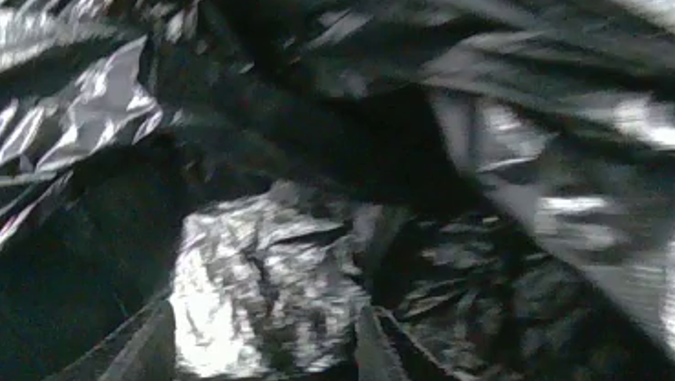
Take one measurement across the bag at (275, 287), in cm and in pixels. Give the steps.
True size ≈ 4.5 cm
Opposite edges: (175, 276), (360, 297)
Size in pixels = sqrt((360 - 175)^2 + (297 - 276)^2) = 186 px
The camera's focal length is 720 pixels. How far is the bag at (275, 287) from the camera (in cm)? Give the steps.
Depth = focal length * true size / size in pixels = 720 * 4.5 / 186 = 17.4 cm
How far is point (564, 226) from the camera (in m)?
0.098
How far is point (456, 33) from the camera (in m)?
0.099
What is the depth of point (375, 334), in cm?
12.6
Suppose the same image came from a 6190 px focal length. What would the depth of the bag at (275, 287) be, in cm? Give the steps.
Depth = focal length * true size / size in pixels = 6190 * 4.5 / 186 = 149.8 cm
